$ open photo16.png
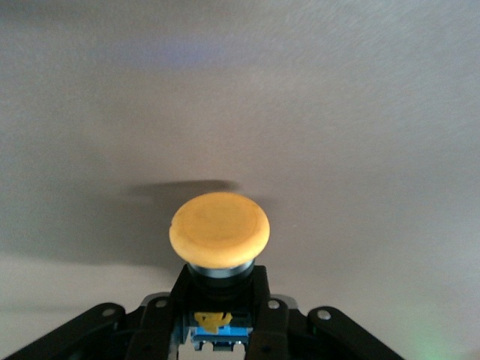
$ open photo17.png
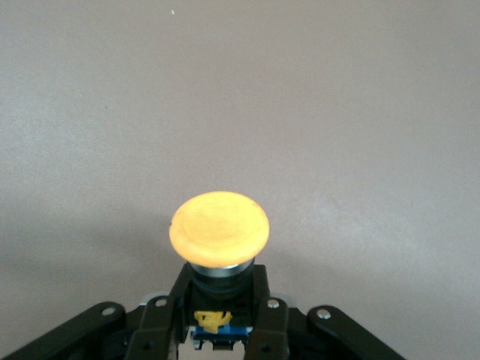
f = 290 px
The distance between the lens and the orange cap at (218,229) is 4.3 in.
